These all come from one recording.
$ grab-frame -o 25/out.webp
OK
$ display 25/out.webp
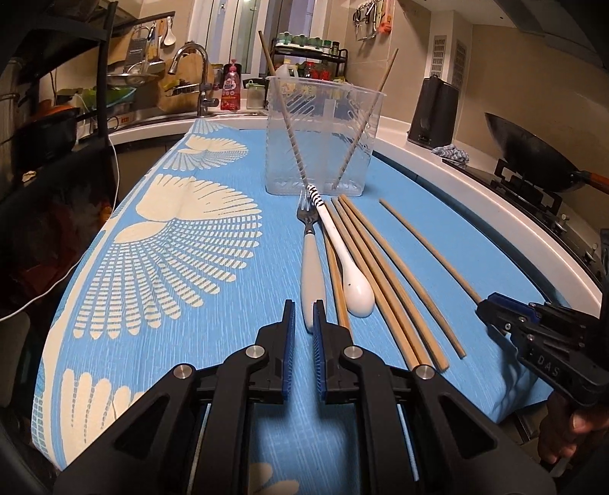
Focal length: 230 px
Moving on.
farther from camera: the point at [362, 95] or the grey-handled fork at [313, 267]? The point at [362, 95]
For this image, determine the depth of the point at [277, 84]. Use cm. 21.6 cm
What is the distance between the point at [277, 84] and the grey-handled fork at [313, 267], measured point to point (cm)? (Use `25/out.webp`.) 20.5 cm
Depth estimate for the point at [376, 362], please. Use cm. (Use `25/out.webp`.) 7.2 cm
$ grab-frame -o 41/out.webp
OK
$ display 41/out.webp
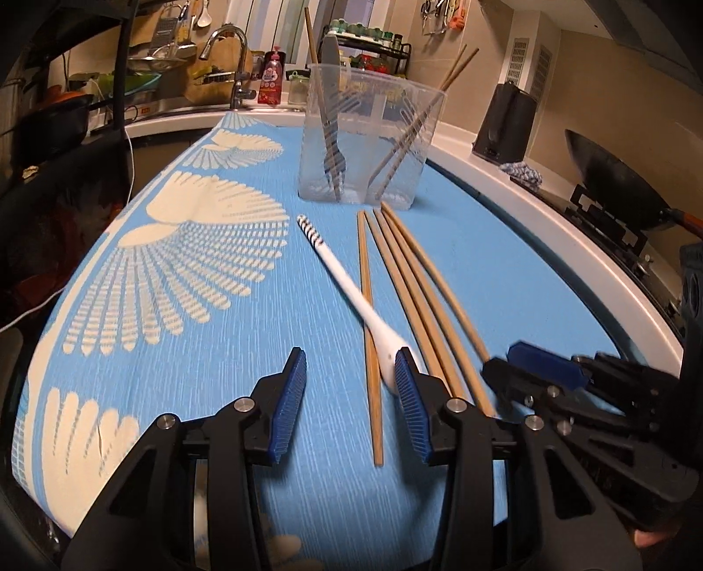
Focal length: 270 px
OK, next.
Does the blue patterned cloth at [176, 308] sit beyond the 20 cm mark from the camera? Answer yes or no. No
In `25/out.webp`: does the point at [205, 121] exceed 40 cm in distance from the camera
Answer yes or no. Yes
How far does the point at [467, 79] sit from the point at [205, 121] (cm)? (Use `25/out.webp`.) 110.0 cm
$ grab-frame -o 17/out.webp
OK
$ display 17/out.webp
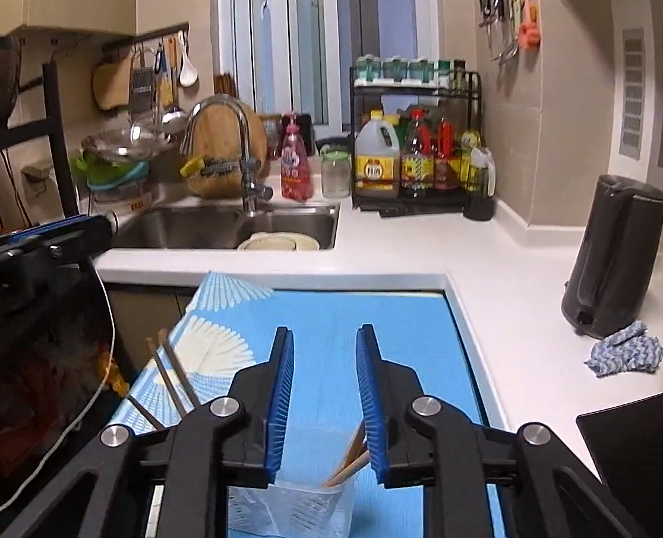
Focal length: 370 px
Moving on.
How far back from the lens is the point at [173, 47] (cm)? 100.9 cm
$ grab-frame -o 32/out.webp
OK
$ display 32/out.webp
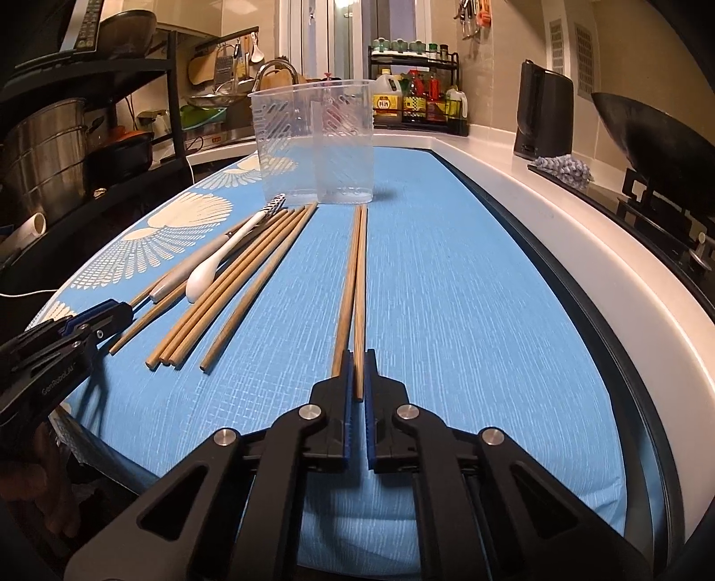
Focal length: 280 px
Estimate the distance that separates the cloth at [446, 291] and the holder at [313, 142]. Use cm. 23.3 cm
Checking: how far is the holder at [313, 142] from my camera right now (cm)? 28.5 cm
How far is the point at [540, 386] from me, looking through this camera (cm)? 11.2 cm
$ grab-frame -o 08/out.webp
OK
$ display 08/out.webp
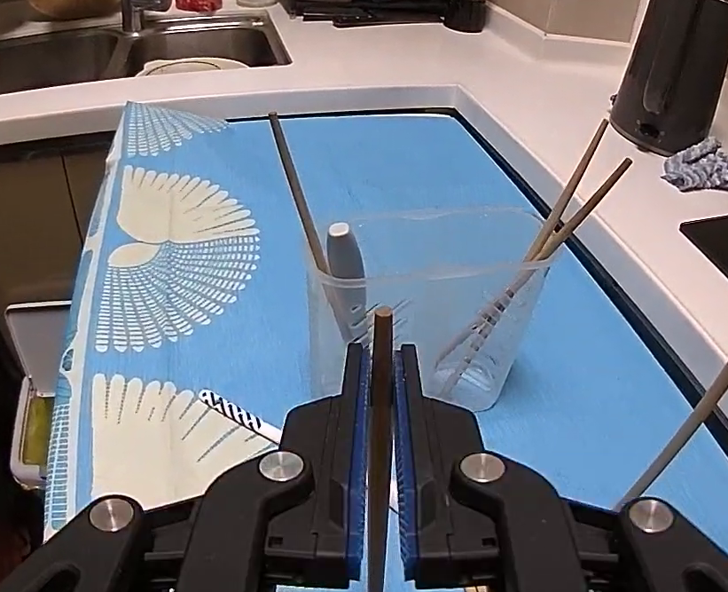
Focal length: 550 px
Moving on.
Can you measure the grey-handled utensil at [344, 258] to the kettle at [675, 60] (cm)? 55.9 cm
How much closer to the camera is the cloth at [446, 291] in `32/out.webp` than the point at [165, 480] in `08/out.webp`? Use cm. 15.6 cm
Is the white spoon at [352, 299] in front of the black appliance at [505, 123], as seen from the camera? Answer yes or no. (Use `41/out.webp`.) Yes
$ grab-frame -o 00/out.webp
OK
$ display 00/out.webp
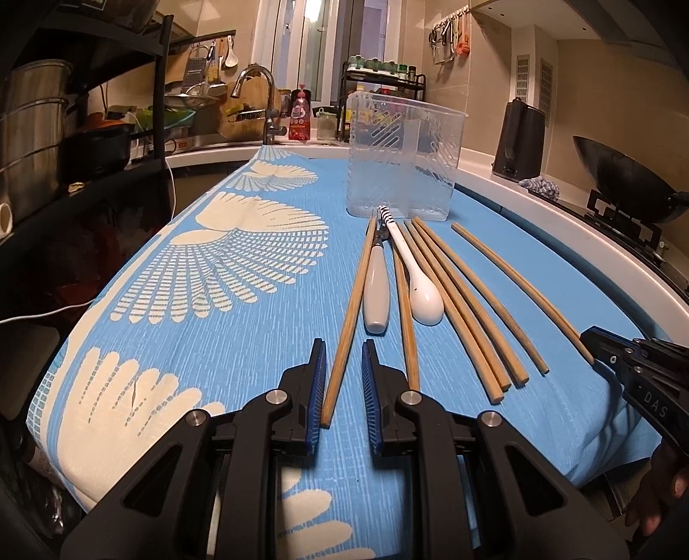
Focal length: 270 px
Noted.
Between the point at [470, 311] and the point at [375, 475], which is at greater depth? The point at [470, 311]
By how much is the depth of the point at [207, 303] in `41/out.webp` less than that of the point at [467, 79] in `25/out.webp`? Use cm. 50.3 cm
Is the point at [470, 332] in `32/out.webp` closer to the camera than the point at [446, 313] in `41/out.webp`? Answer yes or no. Yes
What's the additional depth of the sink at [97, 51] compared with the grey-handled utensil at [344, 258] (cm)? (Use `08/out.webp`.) 65.6 cm
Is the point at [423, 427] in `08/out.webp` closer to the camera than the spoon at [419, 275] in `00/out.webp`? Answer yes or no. Yes
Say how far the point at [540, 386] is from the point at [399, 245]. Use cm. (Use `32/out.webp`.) 15.9 cm
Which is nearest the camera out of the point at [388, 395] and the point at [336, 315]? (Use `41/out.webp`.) The point at [388, 395]
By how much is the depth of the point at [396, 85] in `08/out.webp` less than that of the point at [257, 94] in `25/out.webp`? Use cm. 25.2 cm
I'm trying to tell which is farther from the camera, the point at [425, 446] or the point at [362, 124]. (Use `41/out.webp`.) The point at [362, 124]
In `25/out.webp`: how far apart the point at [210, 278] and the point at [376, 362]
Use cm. 13.4 cm
